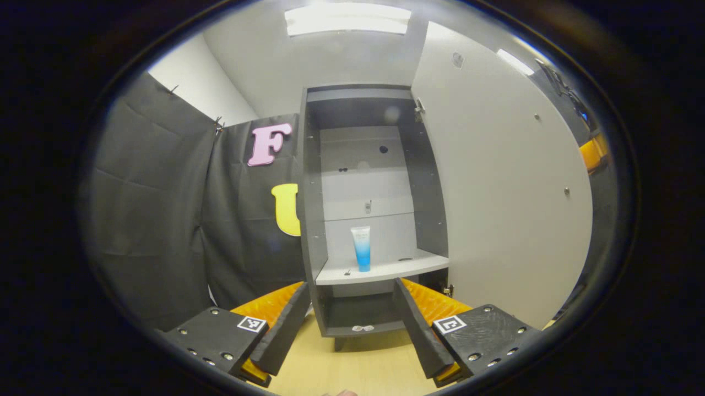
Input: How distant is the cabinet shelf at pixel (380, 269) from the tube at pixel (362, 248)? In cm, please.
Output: It comes to 9.5 cm.
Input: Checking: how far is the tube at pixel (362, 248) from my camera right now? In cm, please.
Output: The camera is 47.6 cm from the tube at pixel (362, 248).
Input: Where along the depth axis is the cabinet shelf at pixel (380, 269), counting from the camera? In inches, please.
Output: About 18.8 in.
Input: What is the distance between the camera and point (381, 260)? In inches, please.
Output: Depth: 23.0 in.
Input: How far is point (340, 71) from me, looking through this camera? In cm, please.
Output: I'd say 176.5 cm.
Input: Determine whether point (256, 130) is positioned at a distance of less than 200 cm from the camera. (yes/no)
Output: yes
